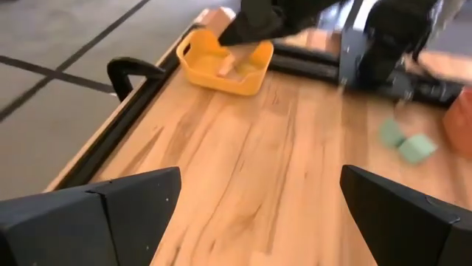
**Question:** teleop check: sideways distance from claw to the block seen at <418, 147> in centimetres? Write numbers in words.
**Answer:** right twenty-four centimetres

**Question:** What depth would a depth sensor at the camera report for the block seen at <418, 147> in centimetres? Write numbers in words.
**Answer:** thirty-three centimetres

